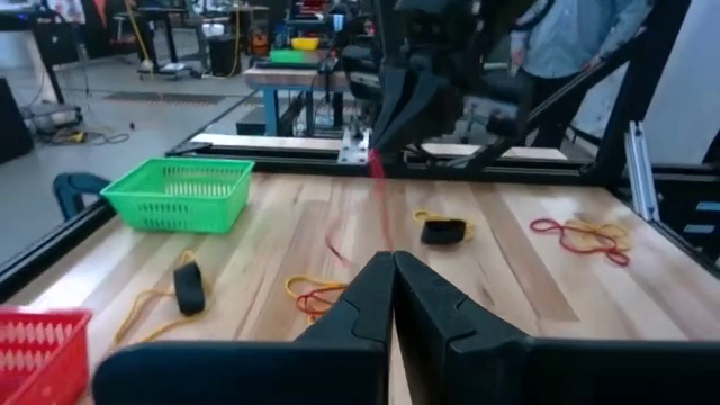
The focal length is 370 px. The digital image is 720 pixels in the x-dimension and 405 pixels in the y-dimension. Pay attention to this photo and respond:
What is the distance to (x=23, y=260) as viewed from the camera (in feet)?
1.201

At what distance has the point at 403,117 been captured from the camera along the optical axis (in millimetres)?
299

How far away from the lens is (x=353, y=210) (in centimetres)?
51.1

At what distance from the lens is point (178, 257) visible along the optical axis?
407 millimetres

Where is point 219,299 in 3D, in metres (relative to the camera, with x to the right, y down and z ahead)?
(-0.137, 0.091, 0.350)

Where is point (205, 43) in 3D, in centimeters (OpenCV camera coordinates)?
(-234.5, -242.9, 540.7)

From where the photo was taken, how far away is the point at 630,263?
418 millimetres

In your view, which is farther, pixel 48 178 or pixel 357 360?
pixel 48 178

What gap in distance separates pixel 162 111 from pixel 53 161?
1.390 meters

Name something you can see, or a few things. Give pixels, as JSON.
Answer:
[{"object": "thin red rubber band", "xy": [378, 192]}]

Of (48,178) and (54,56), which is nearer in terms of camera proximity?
(48,178)

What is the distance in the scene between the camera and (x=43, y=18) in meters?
3.621

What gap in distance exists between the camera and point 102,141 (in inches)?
125.46

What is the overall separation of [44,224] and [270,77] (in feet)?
5.335

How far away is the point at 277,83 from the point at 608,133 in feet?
4.344

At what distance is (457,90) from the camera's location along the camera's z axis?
11.60 inches

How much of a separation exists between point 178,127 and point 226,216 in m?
3.603

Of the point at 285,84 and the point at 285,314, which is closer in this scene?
the point at 285,314
